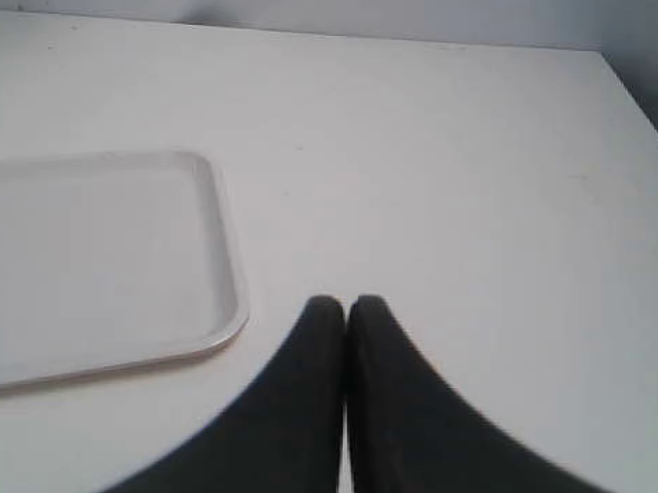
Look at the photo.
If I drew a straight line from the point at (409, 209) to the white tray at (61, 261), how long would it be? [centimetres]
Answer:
21.8
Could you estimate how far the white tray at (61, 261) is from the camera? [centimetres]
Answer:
39.3
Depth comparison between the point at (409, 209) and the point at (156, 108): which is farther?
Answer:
point at (156, 108)
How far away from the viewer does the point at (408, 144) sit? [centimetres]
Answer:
52.5
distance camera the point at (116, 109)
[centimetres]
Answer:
54.1
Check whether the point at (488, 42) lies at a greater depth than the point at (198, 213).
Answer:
yes
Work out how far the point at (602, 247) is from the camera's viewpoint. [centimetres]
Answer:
43.6
